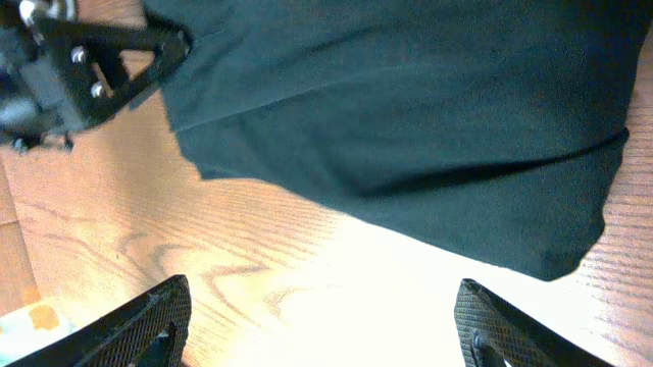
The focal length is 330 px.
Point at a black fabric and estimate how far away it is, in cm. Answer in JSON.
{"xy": [422, 111], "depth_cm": 17.2}
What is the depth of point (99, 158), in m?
0.47
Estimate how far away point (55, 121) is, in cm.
21.0
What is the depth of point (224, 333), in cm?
38.3
